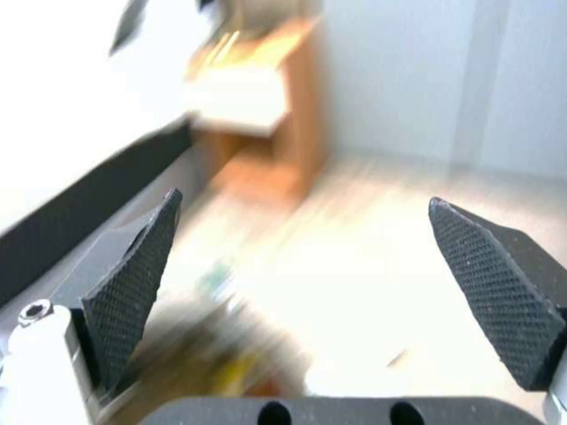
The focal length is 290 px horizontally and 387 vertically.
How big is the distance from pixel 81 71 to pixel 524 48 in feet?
3.947

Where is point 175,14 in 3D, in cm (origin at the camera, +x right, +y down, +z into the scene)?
(-38.9, -53.7, 104.3)

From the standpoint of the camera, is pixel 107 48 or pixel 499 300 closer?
pixel 499 300

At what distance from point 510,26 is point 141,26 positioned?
42.99 inches

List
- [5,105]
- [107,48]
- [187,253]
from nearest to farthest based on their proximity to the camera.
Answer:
[5,105], [107,48], [187,253]

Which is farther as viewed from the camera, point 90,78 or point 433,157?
point 433,157

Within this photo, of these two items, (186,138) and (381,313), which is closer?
(381,313)

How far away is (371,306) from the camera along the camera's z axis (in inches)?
30.53

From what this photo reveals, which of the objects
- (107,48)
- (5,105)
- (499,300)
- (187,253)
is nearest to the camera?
(499,300)

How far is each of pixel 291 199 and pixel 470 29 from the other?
702 mm

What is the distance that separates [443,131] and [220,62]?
808 mm

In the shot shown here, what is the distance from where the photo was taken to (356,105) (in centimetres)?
114.4

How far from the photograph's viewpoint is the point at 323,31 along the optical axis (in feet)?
3.535

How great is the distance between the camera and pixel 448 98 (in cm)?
96.3

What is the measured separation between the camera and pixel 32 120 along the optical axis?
0.663 meters

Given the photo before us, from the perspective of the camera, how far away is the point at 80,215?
82.8 centimetres

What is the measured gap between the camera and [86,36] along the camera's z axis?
2.566 ft

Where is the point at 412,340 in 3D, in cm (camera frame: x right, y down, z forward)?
(30.5, 22.9, 68.3)

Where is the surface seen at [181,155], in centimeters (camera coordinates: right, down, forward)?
(-39.3, -16.4, 111.5)

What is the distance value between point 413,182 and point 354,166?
0.240m

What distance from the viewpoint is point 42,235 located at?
75.4 centimetres

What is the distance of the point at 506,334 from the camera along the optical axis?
81 millimetres

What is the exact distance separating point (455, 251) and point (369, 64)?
1061 millimetres
